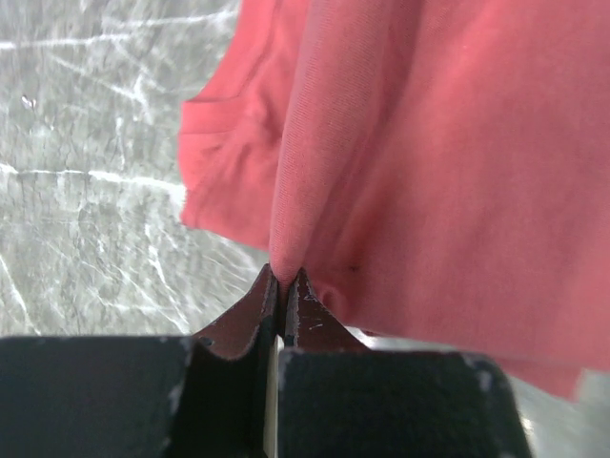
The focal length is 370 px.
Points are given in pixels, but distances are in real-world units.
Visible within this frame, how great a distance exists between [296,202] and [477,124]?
3.57 inches

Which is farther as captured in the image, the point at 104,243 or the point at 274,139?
the point at 104,243

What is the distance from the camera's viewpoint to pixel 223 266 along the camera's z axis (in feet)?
0.77

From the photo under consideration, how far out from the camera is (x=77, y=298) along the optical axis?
28.0cm

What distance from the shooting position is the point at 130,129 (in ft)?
0.85

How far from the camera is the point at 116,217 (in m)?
0.27

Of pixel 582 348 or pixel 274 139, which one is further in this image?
pixel 274 139

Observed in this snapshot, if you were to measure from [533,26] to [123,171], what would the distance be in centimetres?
25.1

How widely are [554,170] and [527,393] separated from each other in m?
0.11

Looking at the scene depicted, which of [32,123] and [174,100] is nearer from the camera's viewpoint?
[174,100]

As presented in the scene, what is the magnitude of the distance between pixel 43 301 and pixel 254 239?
20.0 centimetres

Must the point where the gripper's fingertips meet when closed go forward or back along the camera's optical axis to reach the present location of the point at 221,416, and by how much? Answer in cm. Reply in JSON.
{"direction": "back", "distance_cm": 9.9}

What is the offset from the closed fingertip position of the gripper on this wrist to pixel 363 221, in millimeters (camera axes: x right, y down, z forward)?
(34, -22, 23)

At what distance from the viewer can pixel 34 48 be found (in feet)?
0.95

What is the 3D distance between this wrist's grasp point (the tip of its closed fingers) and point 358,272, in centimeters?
4.0

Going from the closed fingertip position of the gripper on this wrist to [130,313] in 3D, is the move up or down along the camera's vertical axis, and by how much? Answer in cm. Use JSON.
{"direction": "down", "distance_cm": 4.0}

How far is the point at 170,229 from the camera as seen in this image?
0.25 m

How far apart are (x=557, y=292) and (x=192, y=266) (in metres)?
0.20

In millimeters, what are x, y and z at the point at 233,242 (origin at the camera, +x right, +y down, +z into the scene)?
(-43, 7, 232)

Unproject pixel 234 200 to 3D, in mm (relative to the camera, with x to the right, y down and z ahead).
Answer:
(-41, -18, 221)

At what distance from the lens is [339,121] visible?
13.0 cm

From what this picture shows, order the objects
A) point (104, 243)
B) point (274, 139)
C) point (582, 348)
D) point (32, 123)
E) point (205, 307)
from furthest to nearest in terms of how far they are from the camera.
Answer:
point (32, 123), point (104, 243), point (205, 307), point (274, 139), point (582, 348)

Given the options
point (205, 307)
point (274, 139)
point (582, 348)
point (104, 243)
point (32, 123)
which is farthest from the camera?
point (32, 123)

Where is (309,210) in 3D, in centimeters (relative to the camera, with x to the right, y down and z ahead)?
(0.2, -0.7, 13.2)

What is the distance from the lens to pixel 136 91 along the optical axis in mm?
257

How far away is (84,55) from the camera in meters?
0.27
